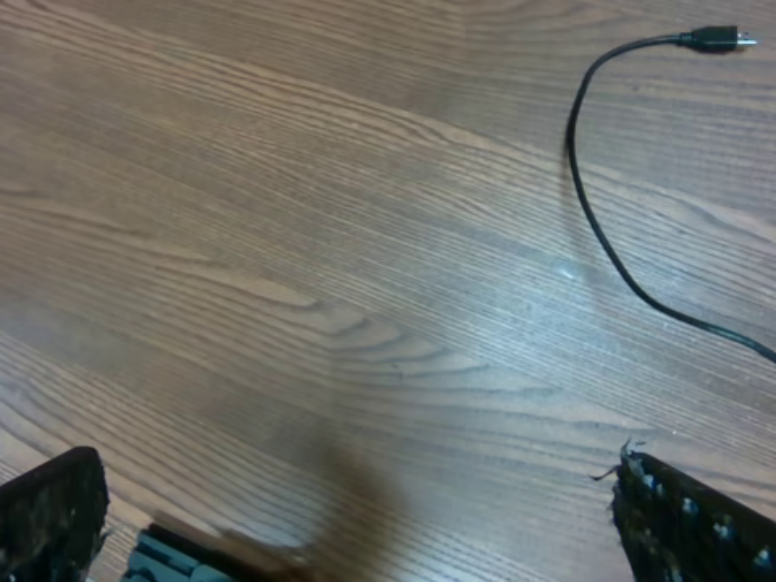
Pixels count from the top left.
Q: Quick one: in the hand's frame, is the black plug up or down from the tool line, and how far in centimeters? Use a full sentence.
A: To bring the jaws onto the black plug vertically in the wrist view, the gripper should travel 7.1 centimetres up.
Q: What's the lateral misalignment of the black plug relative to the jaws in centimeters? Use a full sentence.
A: The side offset from the fingertips to the black plug works out to 25.2 centimetres to the right.
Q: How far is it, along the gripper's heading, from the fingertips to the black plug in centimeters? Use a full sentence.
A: The fingertips would come level with the black plug after a forward move of 34.9 centimetres.
